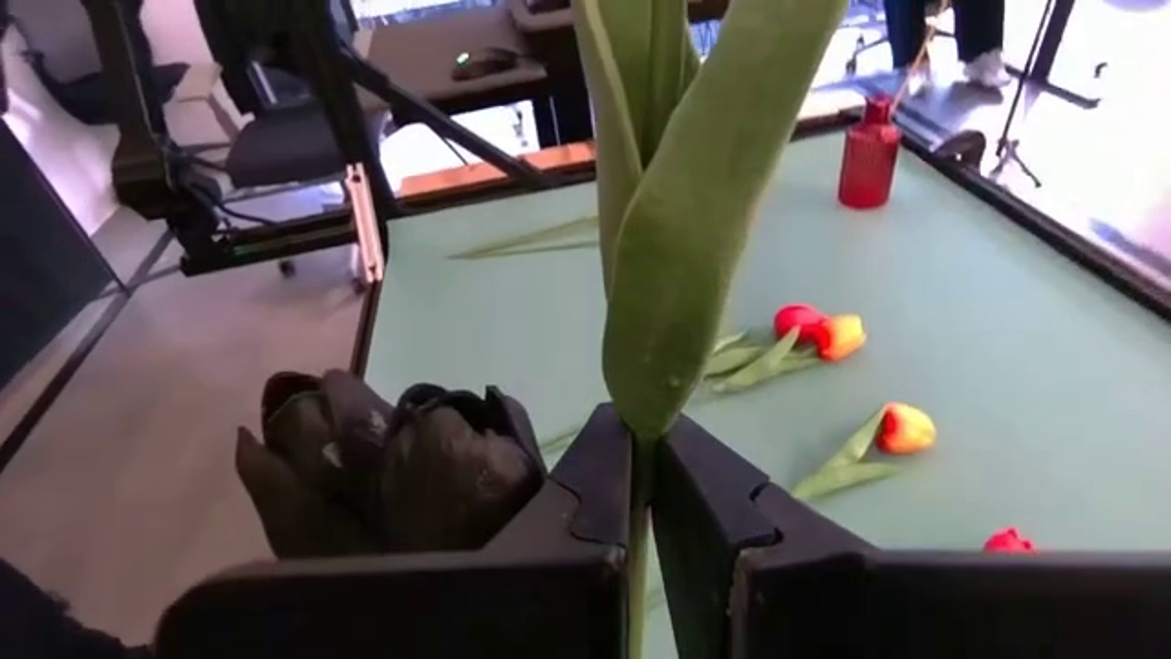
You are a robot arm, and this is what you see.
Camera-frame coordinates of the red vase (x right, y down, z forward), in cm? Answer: (31.5, -20.0, 68.3)
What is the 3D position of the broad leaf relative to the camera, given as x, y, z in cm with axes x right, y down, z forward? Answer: (1.3, -1.2, 8.1)
